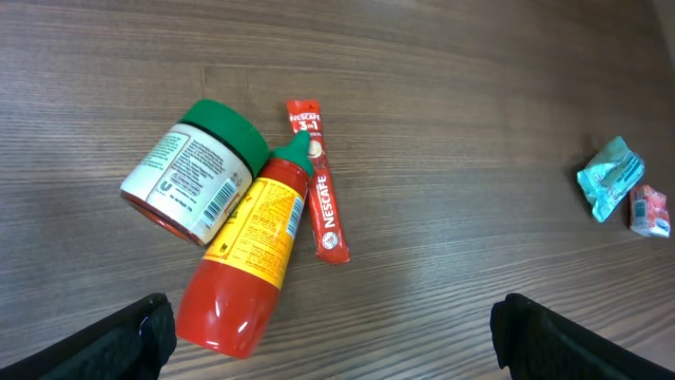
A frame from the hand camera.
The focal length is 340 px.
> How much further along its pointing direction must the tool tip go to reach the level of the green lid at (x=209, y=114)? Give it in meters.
0.154m
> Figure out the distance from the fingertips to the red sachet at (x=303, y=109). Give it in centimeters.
24.9cm
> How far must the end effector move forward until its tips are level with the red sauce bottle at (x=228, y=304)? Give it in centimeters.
8.7cm
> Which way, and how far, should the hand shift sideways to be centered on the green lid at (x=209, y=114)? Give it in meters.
0.085m left
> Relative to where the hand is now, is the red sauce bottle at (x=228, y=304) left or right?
left
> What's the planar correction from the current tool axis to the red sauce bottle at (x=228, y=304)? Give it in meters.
0.067m left, 0.083m down
